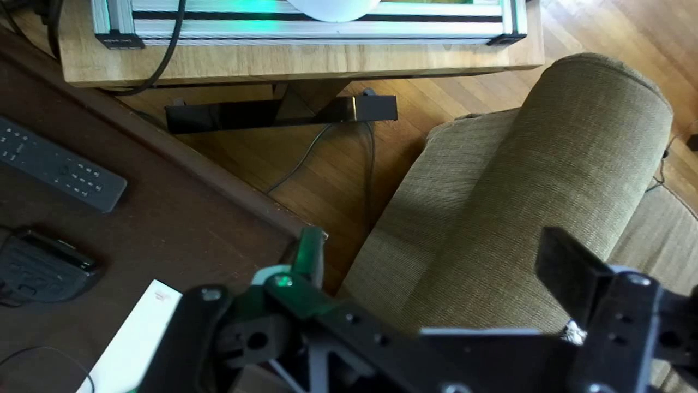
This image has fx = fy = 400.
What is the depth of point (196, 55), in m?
0.46
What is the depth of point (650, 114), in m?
0.62
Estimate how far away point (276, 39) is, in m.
0.47
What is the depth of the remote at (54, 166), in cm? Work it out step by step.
Real size: about 4.6 cm
Edges: (46, 183), (64, 148)
Size in the image = sqrt((64 - 46)^2 + (183 - 148)^2) = 39 px
Distance = focal length * real size / size in the image = 400 * 4.6 / 39 = 47.2 cm
